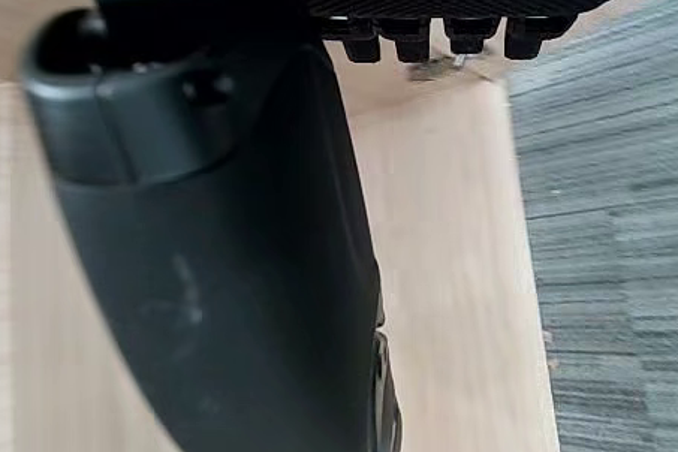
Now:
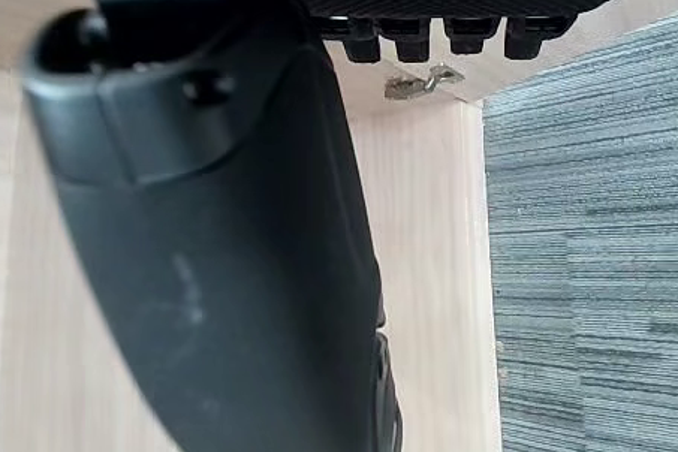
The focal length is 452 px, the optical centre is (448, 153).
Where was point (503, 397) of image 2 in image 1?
[556, 390]
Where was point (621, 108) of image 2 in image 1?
[659, 74]
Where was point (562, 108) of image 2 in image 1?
[593, 80]
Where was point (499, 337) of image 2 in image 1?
[546, 327]
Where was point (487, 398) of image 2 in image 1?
[537, 393]
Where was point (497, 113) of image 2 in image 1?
[523, 90]
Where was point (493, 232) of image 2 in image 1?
[529, 217]
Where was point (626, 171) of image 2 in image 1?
[671, 140]
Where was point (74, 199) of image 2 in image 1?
on the gripper
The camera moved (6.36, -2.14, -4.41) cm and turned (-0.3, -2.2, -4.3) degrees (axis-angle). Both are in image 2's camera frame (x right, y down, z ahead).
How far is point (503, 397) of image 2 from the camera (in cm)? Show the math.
Match in image 1: (556, 390)
Lens distortion: small
With the camera's turn undone = (556, 390) rotated by (0.3, 2.2, 4.3) degrees = (556, 397)
Shift in x = 556 - 503 = 53 px
Pixels from centre = 556 - 448 = 108 px
Depth = (focal length * move right - pixels from centre * move ahead) / shift = (452 * 6.36 - 108 * (-4.41)) / 53 = (2874.72 - (-476.28)) / 53 = 3351 / 53 = 63.2 cm
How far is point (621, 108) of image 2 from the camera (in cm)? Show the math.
Match in image 1: (659, 74)
Lens distortion: small
With the camera's turn undone = (659, 74) rotated by (0.3, 2.2, 4.3) degrees = (686, 87)
Shift in x = 686 - 621 = 65 px
Pixels from centre = 686 - 448 = 238 px
Depth = (focal length * move right - pixels from centre * move ahead) / shift = (452 * 6.36 - 238 * (-4.41)) / 65 = (2874.72 - (-1049.58)) / 65 = 3924.3 / 65 = 60.4 cm
